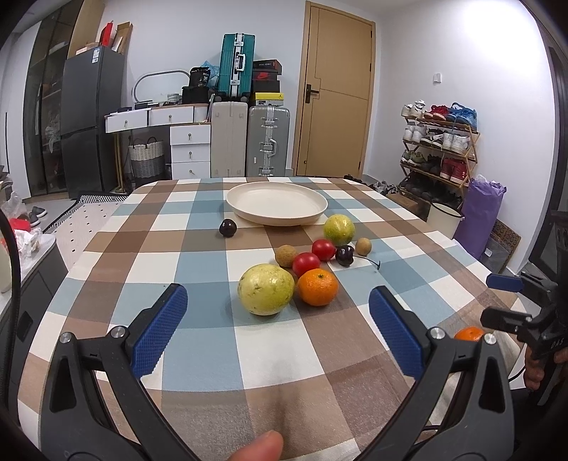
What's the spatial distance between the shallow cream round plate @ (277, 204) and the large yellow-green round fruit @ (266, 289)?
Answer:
Roughly 33.0 centimeters.
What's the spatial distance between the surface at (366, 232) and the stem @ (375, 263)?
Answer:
Roughly 13.3 centimeters.
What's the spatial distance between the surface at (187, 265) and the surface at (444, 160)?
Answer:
Roughly 197.8 centimeters.
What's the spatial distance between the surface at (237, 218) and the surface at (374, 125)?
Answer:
Roughly 333.4 centimeters.
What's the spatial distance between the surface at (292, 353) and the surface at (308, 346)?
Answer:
Roughly 1.9 centimeters.
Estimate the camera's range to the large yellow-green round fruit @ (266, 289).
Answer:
Roughly 20.5 centimeters.
